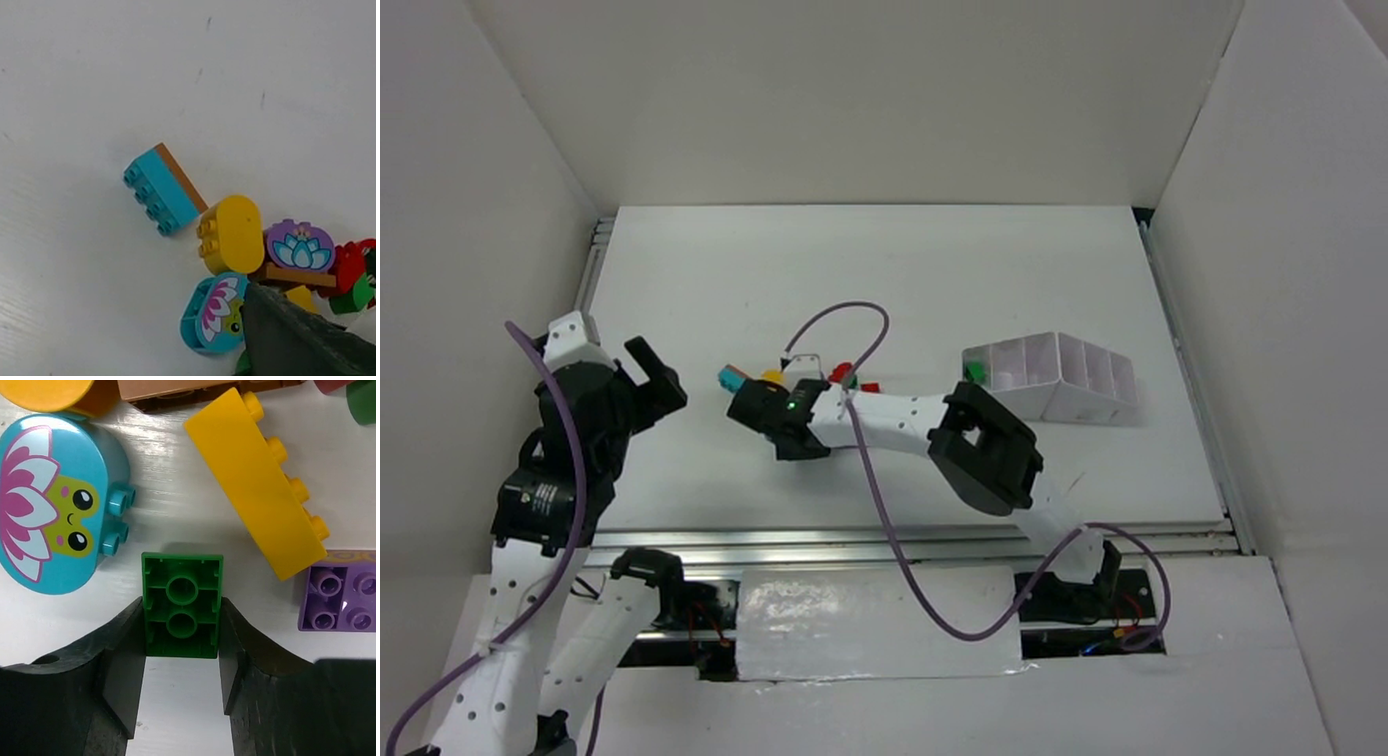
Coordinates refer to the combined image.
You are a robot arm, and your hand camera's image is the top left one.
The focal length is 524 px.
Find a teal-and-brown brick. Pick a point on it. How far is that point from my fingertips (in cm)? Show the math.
Where the fingertips would meet: at (98, 293), depth ≈ 14.9 cm
Teal-and-brown brick: at (162, 188), depth ≈ 39.4 cm
Ahead = object depth − fingertip depth = 39.4 − 14.9 = 24.5 cm
Right of the fingertips ≈ 3.9 cm
Down from the fingertips ≈ -5.2 cm
Straight-line distance = √(ahead² + right² + down²) = √(24.5² + 3.9² + (-5.2)²) = 25.3 cm
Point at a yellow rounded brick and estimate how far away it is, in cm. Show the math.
Location: (230, 233)
Edge pixels: (227, 196), (232, 271)
Apparent size = √((232 − 227)² + (271 − 196)²) = 75 px
Actual size ≈ 5.9 cm
Depth = focal length × actual size ÷ apparent size = 524 × 5.9 ÷ 75 = 41.2 cm
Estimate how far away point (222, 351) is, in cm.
38.0
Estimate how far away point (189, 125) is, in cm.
44.7
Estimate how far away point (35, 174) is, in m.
0.402
